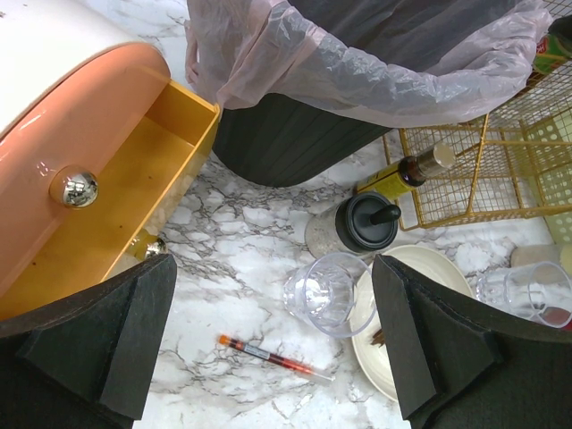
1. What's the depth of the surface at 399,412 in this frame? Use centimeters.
Estimated at 43.8 centimeters.
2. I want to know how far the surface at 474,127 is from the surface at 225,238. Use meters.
0.428 meters
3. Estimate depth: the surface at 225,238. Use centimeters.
It's 41.4 centimeters away.
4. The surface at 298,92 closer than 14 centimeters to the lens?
no
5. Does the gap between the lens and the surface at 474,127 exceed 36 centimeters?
yes
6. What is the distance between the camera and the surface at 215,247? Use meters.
The camera is 0.407 meters from the surface at 215,247.
